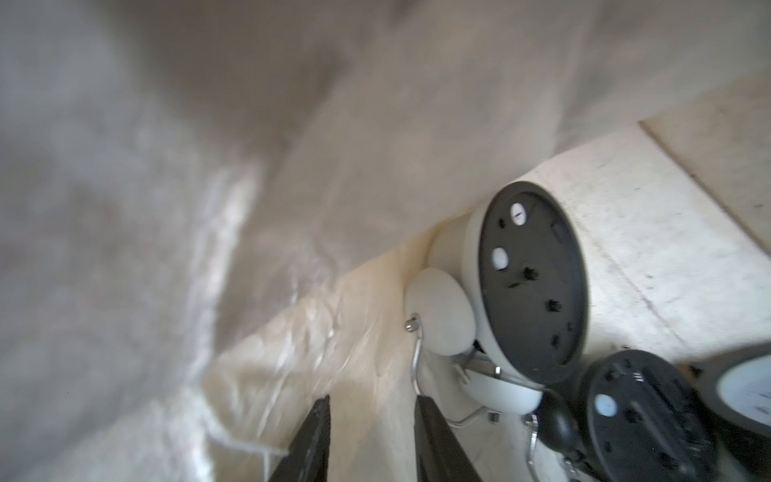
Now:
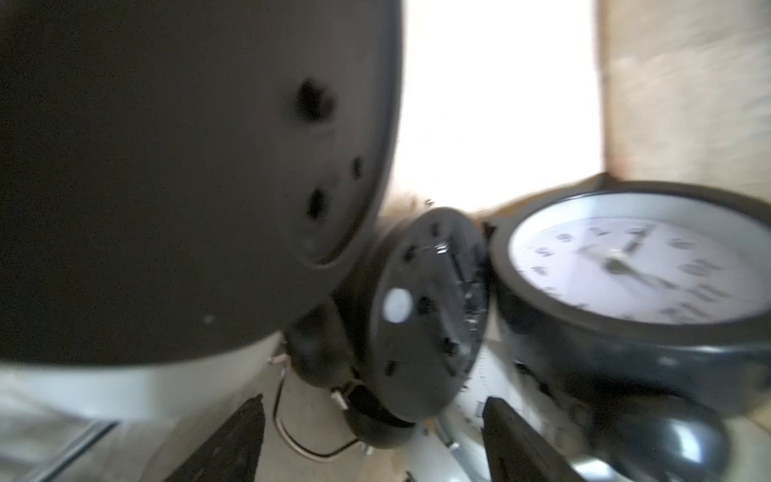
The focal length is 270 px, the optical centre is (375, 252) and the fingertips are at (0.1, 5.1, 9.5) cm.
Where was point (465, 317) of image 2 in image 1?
[685, 444]
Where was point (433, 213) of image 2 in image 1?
[624, 352]
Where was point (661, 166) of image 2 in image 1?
out of view
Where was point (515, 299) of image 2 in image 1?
[732, 430]
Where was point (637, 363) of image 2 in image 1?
out of view
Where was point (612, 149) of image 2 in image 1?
out of view
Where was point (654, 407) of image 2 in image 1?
out of view
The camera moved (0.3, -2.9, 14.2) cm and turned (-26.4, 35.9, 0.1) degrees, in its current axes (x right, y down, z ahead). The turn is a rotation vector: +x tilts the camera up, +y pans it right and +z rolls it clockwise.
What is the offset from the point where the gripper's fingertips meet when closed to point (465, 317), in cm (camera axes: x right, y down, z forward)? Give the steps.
Match in image 1: (685, 444)
Lens distortion: small, but non-square pixels can throw off triangulation
Depth ~ 12.1 cm
Right of the camera ~ 4.0 cm
Down from the camera ~ 2.7 cm
From the fingertips = (right, down, depth) - fingertips = (4.0, 2.7, 12.1) - (0.1, 5.1, 9.5) = (3.9, -2.4, 2.6) cm
Would the fingertips close on that exact spot? no
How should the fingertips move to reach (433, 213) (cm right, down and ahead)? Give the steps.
Match in image 1: (624, 352)
Lens distortion: small, but non-square pixels can throw off triangulation
Depth ~ 10.3 cm
Right of the camera = (x - centre x) * depth / focal length = (433 - 375) * 10.3 / 270 = 2.2 cm
Down from the camera = (y - centre y) * depth / focal length = (213 - 252) * 10.3 / 270 = -1.5 cm
From the fingertips = (right, down, depth) - fingertips = (2.2, -1.5, 10.3) - (0.1, 5.1, 9.5) = (2.1, -6.6, 0.8) cm
Would the fingertips close on that exact spot? no
